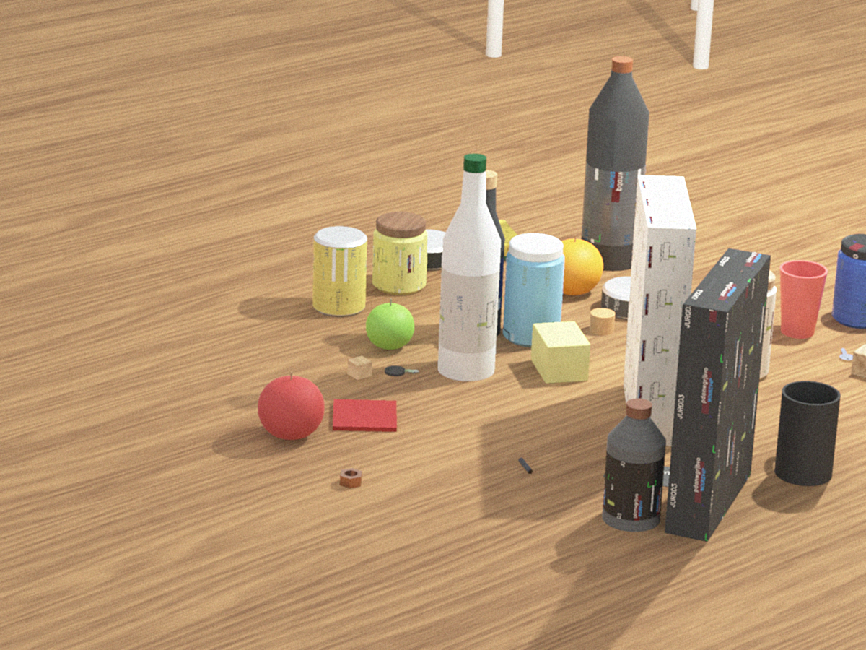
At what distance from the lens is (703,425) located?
300.0cm

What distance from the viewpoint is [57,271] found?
3752mm

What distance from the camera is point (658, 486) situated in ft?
10.04

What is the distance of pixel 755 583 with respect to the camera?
2965 millimetres

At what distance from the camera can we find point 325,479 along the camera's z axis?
124.73 inches

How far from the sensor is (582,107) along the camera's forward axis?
4.52m

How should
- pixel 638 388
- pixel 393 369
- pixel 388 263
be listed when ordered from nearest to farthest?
pixel 638 388, pixel 393 369, pixel 388 263

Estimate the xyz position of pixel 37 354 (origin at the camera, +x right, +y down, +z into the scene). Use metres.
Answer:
(-0.530, 0.039, 3.481)

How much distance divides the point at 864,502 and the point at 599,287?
2.356 ft

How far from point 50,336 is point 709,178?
47.50 inches

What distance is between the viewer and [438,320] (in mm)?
3634

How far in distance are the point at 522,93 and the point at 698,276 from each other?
2.834 ft

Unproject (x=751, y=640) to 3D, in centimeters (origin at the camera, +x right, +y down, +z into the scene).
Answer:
(34.9, 34.5, 284.6)

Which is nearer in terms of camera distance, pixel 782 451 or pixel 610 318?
pixel 782 451

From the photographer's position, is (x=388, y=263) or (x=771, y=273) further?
(x=388, y=263)

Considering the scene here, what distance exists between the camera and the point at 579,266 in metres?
3.69

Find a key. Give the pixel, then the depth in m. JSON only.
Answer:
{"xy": [398, 370], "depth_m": 3.463}

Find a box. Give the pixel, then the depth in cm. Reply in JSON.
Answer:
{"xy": [658, 294], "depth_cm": 320.4}

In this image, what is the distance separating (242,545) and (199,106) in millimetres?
1588
